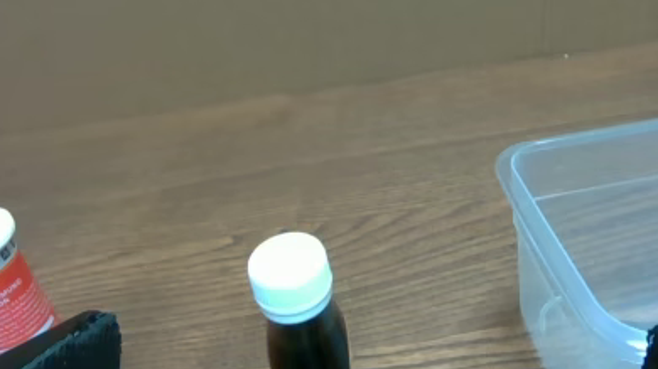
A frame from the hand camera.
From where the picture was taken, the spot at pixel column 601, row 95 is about 0.500 m away.
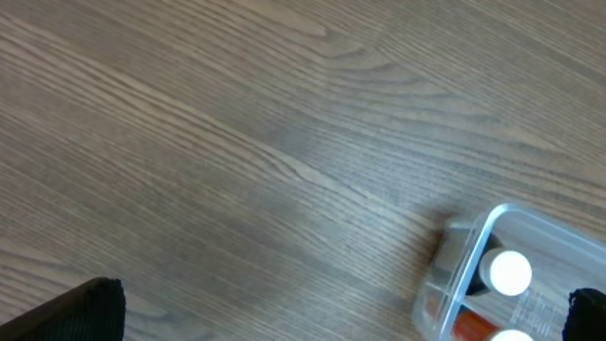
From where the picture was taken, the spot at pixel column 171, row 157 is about 0.411 m away.
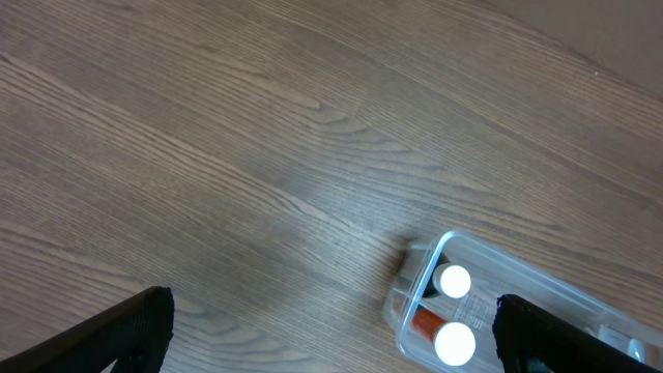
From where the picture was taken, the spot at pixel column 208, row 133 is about 0.408 m away.
